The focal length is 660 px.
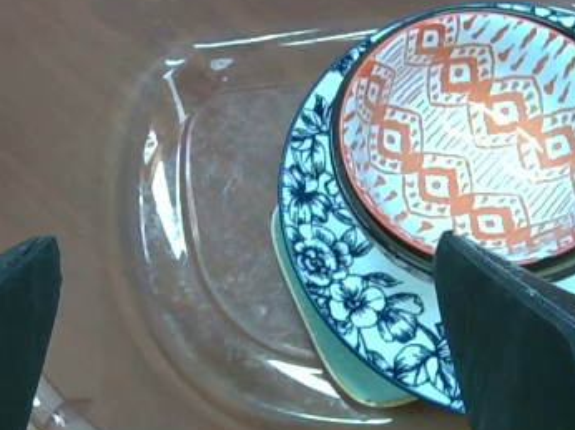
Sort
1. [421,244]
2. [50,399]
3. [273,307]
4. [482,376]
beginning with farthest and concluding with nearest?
[273,307] → [421,244] → [50,399] → [482,376]

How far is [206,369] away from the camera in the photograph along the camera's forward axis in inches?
15.06

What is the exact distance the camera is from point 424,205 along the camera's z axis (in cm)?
30.7

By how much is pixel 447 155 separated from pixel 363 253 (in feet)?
0.206

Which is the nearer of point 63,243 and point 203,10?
point 63,243

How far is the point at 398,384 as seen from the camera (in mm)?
288

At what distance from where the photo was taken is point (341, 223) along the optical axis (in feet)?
1.094

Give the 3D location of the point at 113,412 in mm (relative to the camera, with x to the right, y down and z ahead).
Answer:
(-100, 113, 378)

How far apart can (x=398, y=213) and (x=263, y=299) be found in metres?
0.124

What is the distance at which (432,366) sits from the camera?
0.300m

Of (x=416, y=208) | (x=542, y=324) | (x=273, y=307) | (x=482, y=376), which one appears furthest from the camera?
(x=273, y=307)

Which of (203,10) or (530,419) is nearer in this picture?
(530,419)

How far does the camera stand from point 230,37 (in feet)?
1.485

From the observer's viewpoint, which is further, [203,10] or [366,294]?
[203,10]

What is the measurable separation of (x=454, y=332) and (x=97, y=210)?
0.321 meters

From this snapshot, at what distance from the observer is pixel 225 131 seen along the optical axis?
428 mm

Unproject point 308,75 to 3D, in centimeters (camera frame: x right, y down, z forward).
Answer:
(1.4, -9.4, 43.9)

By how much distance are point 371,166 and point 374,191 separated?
17 millimetres

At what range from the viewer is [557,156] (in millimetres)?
301

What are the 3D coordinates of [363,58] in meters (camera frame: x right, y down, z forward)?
(0.033, -0.069, 0.287)

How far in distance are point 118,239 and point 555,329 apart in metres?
0.349

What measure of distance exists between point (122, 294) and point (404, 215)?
191 mm

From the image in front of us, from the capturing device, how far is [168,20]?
46.1 centimetres
